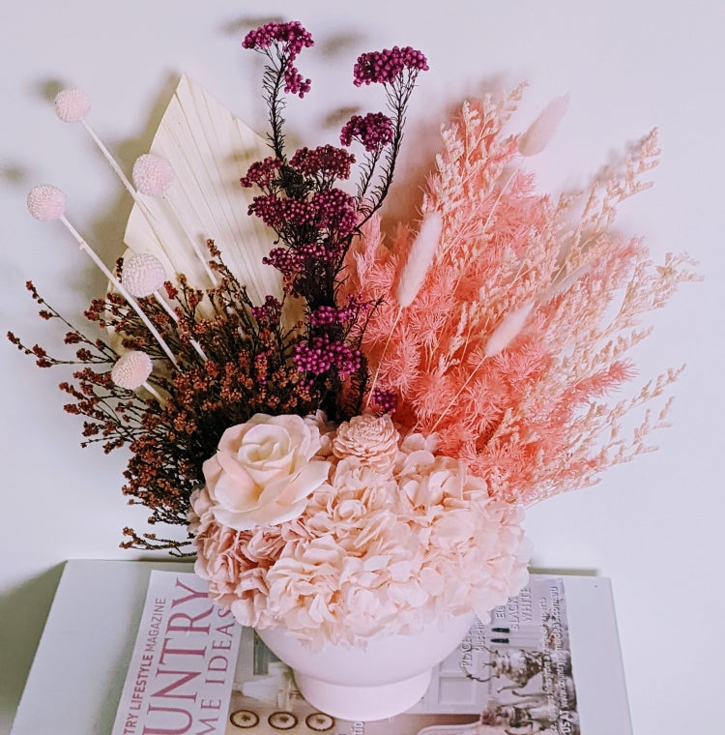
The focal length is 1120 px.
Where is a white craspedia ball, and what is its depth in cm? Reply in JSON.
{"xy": [143, 275], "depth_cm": 65.9}
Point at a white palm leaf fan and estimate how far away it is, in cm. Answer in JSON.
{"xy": [205, 196], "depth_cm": 73.2}
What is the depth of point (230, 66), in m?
0.70
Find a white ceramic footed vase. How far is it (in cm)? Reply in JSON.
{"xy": [369, 669], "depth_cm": 72.1}
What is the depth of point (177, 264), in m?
0.75
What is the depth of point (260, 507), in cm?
64.9
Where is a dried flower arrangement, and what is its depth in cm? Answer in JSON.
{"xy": [371, 366], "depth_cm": 72.7}
